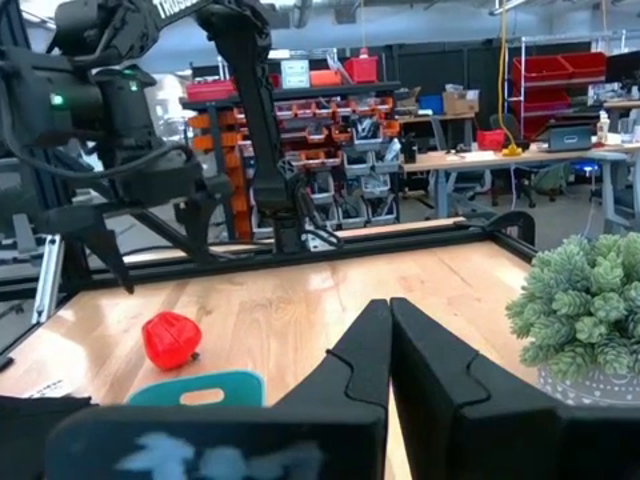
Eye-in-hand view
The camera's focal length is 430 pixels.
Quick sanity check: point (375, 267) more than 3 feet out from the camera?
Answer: no
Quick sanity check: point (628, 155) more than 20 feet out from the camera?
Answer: no
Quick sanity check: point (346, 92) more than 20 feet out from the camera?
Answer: no
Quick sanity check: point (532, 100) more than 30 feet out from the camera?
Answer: no
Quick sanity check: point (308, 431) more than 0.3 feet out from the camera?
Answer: no
